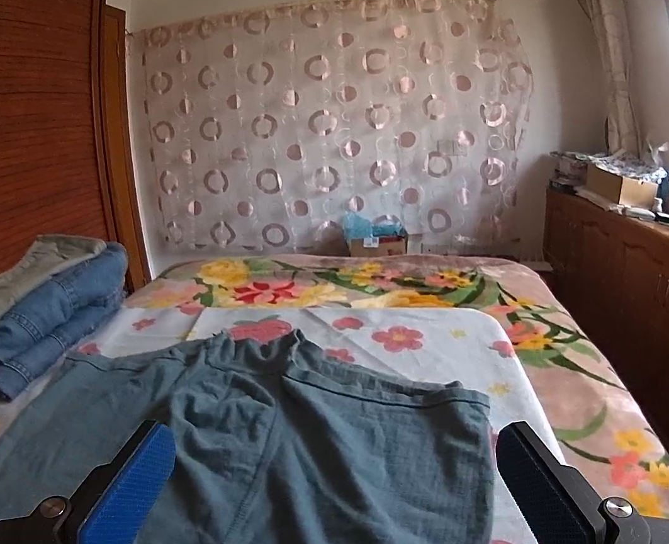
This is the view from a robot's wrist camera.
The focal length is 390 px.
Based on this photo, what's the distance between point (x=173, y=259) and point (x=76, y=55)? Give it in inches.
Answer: roughly 55.0 inches
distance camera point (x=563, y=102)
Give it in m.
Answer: roughly 1.732 meters
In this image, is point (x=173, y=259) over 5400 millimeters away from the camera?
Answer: no
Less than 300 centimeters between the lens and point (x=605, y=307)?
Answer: yes
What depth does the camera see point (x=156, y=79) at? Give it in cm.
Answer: roughly 189.3 centimeters
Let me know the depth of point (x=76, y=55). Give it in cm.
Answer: roughly 97.3 centimeters
